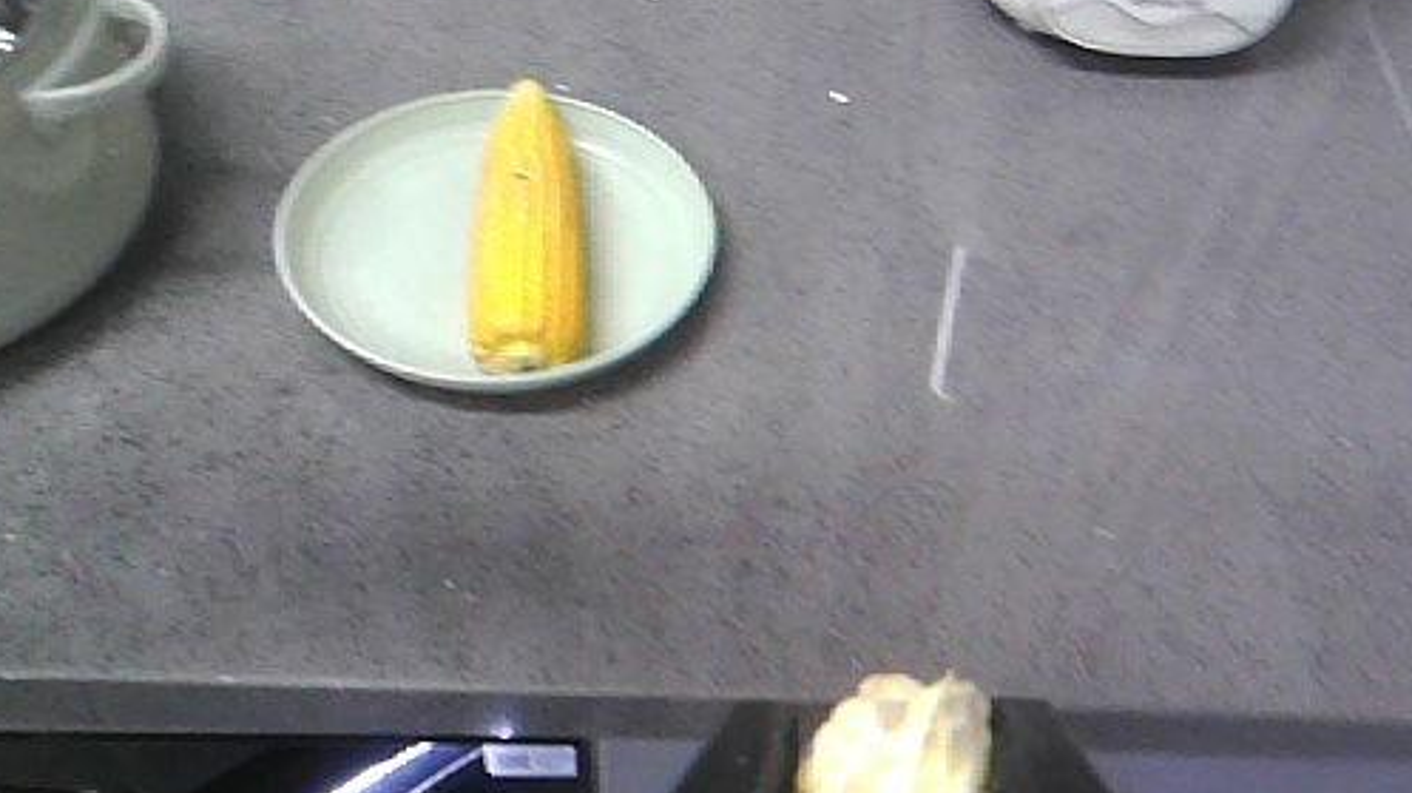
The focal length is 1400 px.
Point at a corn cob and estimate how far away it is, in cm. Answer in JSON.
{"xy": [529, 299], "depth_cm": 61.8}
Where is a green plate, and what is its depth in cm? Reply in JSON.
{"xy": [376, 214], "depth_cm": 67.2}
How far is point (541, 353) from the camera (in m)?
0.618
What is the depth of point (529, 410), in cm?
62.6
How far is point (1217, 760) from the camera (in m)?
0.657
